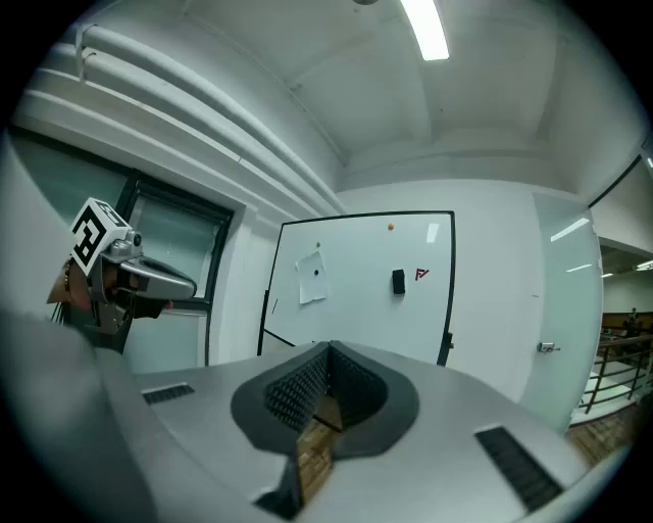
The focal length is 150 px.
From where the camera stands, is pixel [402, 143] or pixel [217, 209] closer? It's pixel [217, 209].
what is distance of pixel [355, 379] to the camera Roughly 3.1 inches.
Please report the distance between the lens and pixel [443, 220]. It's roughly 25.5 inches from the lens.
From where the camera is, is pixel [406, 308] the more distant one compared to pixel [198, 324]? No.
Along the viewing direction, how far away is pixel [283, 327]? Close to 40.6 inches.
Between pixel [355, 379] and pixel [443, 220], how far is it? Straight line: 33.0 inches.
